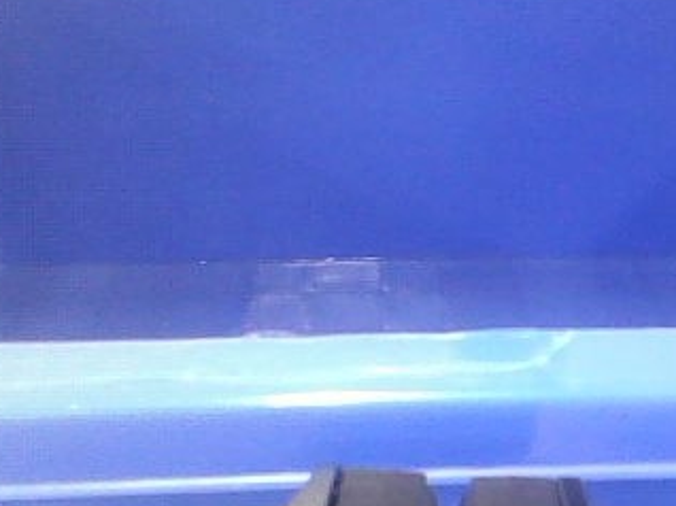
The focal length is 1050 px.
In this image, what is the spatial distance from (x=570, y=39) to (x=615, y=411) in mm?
327

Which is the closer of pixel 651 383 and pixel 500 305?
pixel 651 383

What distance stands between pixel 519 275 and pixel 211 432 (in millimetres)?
345

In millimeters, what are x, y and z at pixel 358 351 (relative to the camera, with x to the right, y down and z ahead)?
(3, 15, 158)

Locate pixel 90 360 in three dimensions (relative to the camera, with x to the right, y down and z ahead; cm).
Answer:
(-3.7, 1.6, 15.9)

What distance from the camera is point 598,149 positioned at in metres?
0.47

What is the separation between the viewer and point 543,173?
1.558 feet

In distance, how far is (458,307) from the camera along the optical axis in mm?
471

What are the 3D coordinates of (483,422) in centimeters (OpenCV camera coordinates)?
(2.1, 2.5, 15.0)

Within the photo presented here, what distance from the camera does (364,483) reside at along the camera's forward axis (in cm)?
11.4

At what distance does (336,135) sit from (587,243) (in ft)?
0.42

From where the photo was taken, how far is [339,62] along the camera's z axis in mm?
459

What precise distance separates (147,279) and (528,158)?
18.2cm

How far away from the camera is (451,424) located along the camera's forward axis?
15.1 centimetres

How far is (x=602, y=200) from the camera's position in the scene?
0.48m

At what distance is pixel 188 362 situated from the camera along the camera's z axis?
16.0cm

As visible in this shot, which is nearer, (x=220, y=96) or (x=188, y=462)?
(x=188, y=462)

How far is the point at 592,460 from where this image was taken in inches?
5.83

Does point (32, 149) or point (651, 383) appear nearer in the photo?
point (651, 383)

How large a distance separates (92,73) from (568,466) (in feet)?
1.19

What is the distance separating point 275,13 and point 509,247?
0.15m
